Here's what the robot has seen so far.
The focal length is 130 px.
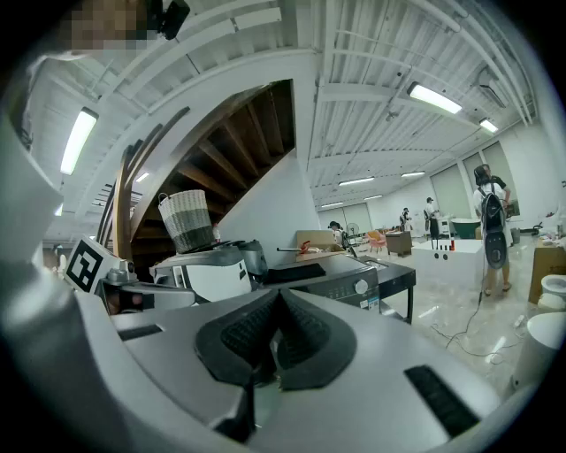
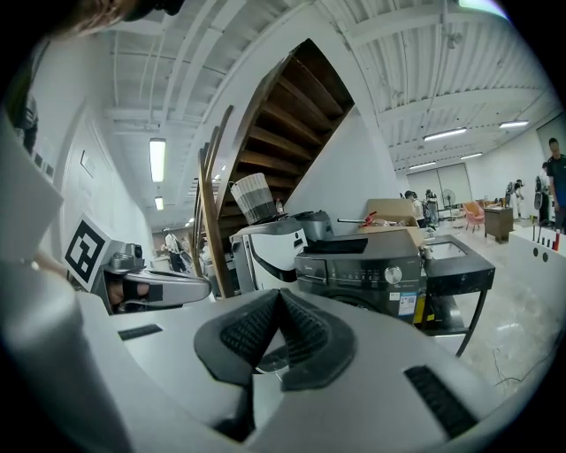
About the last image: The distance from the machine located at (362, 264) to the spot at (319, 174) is 1.81 m.
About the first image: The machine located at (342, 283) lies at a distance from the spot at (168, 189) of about 1.58 m.
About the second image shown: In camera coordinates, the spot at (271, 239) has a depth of 1.03 m.
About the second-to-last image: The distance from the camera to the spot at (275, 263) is 2.04 m.
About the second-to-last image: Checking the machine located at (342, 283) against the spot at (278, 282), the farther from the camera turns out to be the spot at (278, 282).
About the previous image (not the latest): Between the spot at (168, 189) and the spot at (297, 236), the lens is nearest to the spot at (168, 189).
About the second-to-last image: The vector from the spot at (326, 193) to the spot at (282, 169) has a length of 3.15 m.
